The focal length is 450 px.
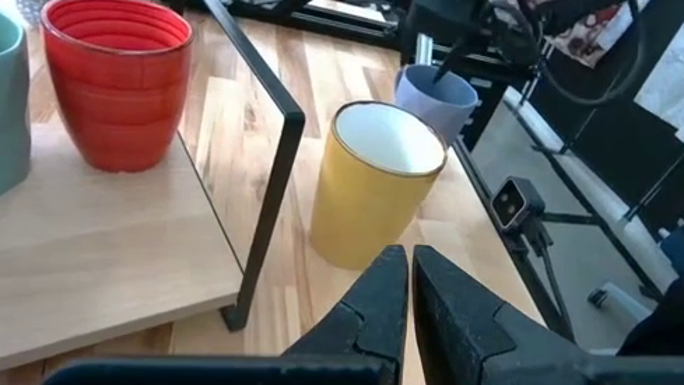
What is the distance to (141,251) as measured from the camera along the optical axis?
0.299 meters

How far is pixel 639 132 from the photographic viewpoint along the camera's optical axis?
83.00 inches

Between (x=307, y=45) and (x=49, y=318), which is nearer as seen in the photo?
(x=49, y=318)

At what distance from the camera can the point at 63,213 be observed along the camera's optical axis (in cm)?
30.5

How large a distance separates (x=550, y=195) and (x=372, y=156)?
213.0 centimetres

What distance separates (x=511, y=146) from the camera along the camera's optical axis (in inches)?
98.74

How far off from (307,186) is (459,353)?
0.397 meters

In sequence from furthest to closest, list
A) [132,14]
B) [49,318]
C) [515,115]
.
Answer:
1. [515,115]
2. [132,14]
3. [49,318]

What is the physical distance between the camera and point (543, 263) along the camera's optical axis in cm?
45.7

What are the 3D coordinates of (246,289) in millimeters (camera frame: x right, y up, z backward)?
(-60, -62, -295)

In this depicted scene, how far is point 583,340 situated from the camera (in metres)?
1.489

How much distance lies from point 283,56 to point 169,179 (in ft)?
1.215

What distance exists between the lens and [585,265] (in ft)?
5.958

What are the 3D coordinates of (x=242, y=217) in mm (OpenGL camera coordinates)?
(-87, -22, -407)

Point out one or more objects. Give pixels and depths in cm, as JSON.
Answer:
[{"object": "yellow mug", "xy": [372, 184], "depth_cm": 32.0}, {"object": "raised wooden board", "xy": [62, 247], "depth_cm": 28.6}]

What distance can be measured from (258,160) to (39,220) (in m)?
0.210

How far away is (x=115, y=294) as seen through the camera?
0.892 feet
